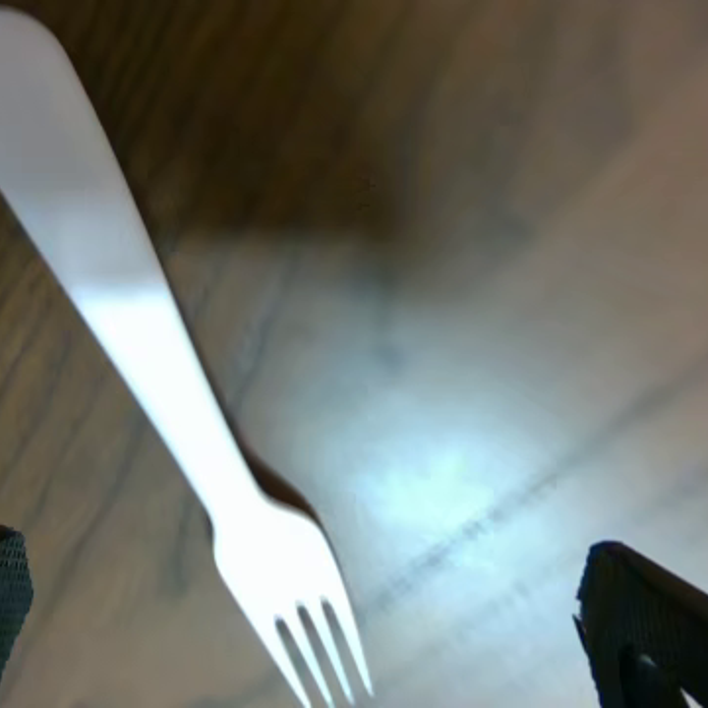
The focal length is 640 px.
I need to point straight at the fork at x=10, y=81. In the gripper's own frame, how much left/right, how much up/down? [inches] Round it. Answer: Left: 2 inches; up: 3 inches.
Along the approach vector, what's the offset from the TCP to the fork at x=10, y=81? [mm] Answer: 49 millimetres.
